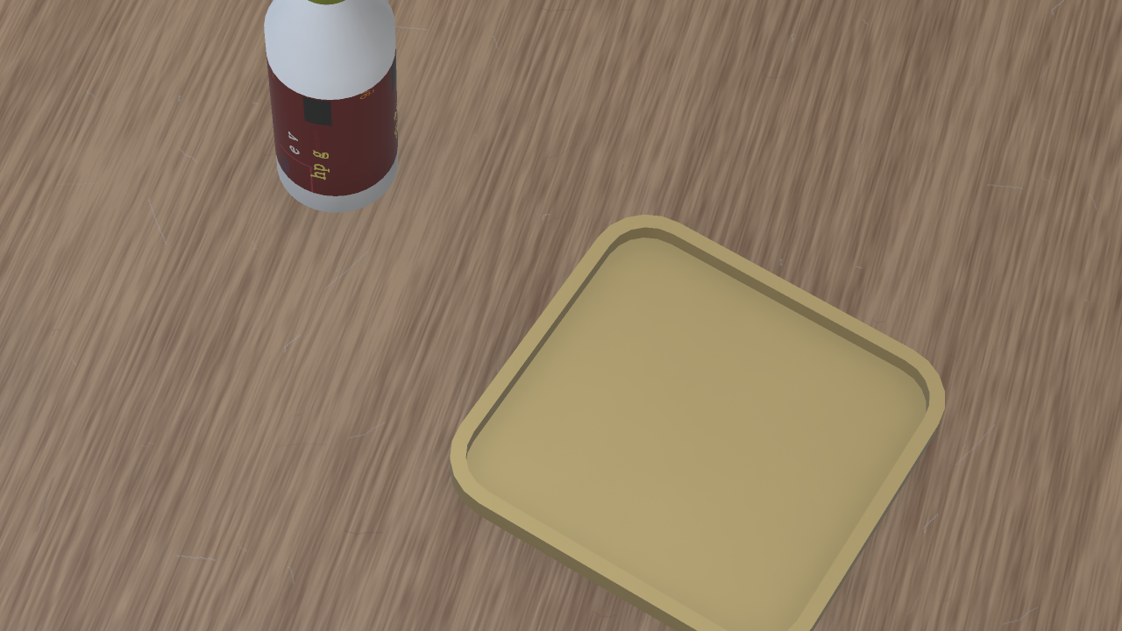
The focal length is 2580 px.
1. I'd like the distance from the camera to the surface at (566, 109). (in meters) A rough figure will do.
1.3 m
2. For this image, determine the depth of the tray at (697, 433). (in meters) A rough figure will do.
1.2 m
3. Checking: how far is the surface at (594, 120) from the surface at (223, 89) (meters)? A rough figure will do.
0.2 m
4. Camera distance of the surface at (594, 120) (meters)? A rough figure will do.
1.3 m
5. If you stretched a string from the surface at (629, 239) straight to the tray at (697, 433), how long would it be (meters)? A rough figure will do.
0.1 m
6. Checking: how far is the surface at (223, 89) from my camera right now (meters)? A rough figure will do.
1.3 m
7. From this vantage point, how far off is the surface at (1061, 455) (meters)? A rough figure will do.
1.2 m
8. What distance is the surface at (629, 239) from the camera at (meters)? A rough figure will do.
1.2 m
